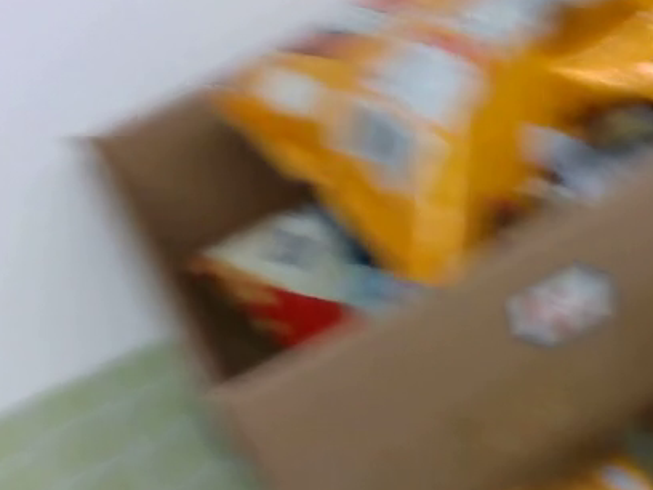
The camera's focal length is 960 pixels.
the spot at pixel (x=629, y=212) distance from viewpoint: 14.5 in
nearest to cam (the spot at pixel (x=8, y=349)|the spot at pixel (x=570, y=413)): The spot at pixel (x=570, y=413)
the spot at pixel (x=346, y=449) distance from lens: 15.4 in
lens-to-spot at pixel (x=253, y=202) distance: 22.7 in
the spot at pixel (x=253, y=202) to the spot at pixel (x=629, y=212) dist: 10.4 in
closer: the spot at pixel (x=594, y=477) or the spot at pixel (x=488, y=338): The spot at pixel (x=488, y=338)
